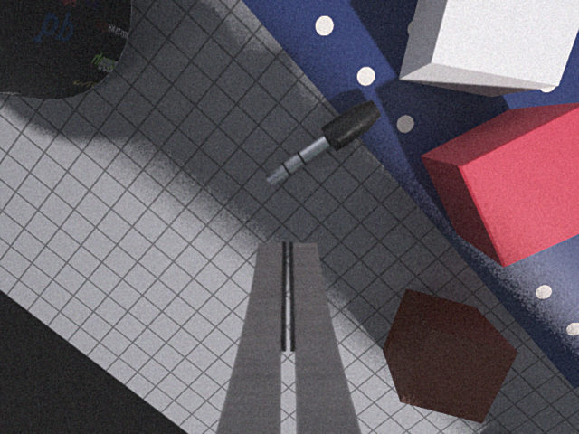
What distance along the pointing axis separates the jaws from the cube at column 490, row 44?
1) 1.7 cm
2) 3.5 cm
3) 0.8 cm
2
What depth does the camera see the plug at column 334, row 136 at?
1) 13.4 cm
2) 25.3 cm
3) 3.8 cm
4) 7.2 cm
1
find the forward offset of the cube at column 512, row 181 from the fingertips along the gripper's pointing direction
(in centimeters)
1.8 cm
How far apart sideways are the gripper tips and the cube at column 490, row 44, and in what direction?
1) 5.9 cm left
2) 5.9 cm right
2
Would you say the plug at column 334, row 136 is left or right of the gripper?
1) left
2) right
2
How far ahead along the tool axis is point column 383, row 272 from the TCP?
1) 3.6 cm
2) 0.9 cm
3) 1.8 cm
1
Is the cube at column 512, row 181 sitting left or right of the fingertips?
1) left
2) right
2
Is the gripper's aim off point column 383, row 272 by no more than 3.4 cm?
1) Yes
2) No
2
